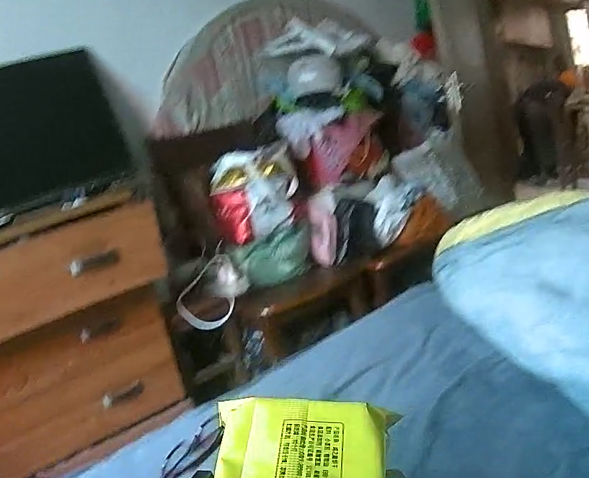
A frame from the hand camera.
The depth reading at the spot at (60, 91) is 155 cm.
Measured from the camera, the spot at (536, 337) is 73 cm away.
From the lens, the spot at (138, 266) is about 126 cm away.
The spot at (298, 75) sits 195 cm from the camera.
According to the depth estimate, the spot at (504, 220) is 102 cm from the camera.
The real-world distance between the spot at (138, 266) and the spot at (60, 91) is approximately 72 cm.
